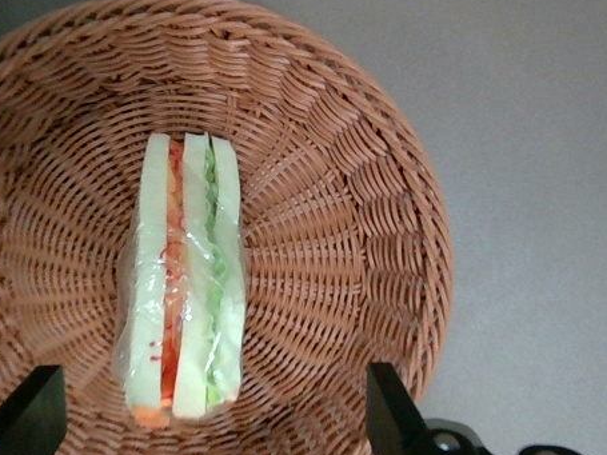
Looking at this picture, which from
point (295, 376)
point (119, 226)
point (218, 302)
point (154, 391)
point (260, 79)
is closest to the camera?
point (154, 391)

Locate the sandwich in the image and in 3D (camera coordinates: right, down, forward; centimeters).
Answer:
(187, 288), at (-5.1, 2.7, 22.6)

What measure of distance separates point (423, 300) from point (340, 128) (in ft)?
0.334

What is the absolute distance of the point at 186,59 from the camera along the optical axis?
10.70 inches

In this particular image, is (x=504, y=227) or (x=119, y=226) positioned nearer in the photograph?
(x=119, y=226)

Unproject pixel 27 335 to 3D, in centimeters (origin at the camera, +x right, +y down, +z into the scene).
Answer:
(-16.6, 6.5, 30.7)

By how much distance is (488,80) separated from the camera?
1.020 feet

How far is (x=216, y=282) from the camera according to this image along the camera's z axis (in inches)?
9.16

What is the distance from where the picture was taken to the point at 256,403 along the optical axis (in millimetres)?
324

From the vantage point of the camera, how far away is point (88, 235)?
0.979 feet

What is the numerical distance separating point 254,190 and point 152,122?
0.231ft

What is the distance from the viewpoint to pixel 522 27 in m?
0.306

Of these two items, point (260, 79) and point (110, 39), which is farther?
point (260, 79)

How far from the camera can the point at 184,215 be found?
244 mm

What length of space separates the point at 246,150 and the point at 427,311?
134 millimetres

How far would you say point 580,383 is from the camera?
0.349m

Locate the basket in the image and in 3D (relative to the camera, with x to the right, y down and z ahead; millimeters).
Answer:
(358, 140), at (29, -46, 274)

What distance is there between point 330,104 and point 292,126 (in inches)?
1.38

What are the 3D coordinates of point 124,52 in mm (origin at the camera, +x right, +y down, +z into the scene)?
(-94, -92, 262)
